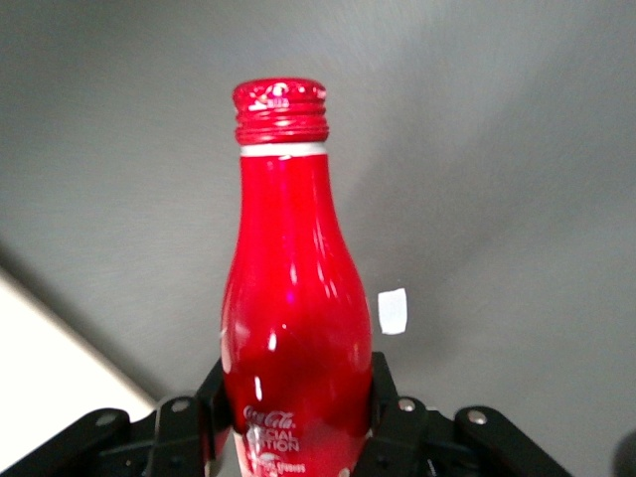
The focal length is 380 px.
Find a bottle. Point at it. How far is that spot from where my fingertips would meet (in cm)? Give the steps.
Where the fingertips would meet: pixel (298, 370), depth ≈ 15.5 cm
Bottle: pixel (294, 320), depth ≈ 11.1 cm
Ahead = object depth - fingertip depth = 11.1 - 15.5 = -4.4 cm
Right of the fingertips ≈ 0.2 cm
Down from the fingertips ≈ -3.0 cm
Distance = √(ahead² + right² + down²) = √((-4.4)² + 0.2² + (-3.0)²) = 5.3 cm
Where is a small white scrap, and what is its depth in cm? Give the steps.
Location: (392, 302)
Edges: (378, 312), (406, 310)
Apparent span = √((406 - 378)² + (312 - 310)²) = 28 px
Real span ≈ 1.8 cm
Distance = focal length · real span / apparent span = 380 · 1.8 / 28 = 24.4 cm
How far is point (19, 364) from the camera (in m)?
0.248
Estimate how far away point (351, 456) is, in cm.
12.6
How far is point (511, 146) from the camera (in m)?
0.229
